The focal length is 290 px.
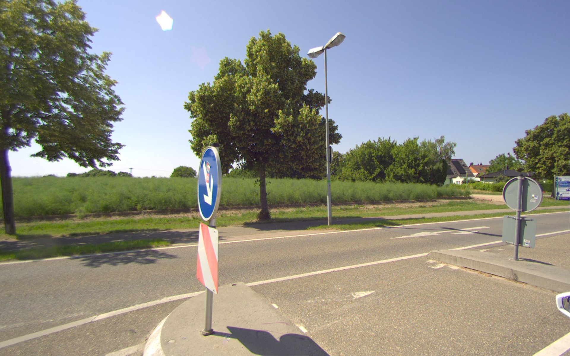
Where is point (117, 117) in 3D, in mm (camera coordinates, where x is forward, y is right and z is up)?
(9063, -5266, 1854)

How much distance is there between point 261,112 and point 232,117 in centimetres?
121

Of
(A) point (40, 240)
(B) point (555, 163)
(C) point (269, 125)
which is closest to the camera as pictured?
(A) point (40, 240)

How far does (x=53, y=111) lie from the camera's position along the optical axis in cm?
1006

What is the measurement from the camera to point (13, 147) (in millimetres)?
9057

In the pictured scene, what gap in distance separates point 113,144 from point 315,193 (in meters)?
14.9

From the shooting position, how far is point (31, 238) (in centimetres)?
898

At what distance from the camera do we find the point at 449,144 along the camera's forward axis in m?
66.0

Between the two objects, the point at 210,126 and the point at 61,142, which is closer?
the point at 61,142

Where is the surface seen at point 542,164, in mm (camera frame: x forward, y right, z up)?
(33860, 29580, 1734)

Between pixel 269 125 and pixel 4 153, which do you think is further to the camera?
pixel 269 125

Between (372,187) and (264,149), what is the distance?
15.8m

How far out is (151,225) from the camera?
12369mm

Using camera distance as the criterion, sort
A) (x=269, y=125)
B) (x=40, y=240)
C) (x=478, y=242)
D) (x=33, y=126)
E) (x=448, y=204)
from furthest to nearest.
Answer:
(x=448, y=204)
(x=269, y=125)
(x=40, y=240)
(x=33, y=126)
(x=478, y=242)

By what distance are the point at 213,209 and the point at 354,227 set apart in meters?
7.54

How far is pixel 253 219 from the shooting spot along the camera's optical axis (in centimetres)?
1425

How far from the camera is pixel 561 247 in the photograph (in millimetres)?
6933

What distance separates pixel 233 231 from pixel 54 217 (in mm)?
11266

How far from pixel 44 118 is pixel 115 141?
211cm

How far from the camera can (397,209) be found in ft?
66.3

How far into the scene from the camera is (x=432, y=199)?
1086 inches

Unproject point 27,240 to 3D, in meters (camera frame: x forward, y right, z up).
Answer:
(8.68, -7.71, -1.71)

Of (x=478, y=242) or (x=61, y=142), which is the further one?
(x=61, y=142)
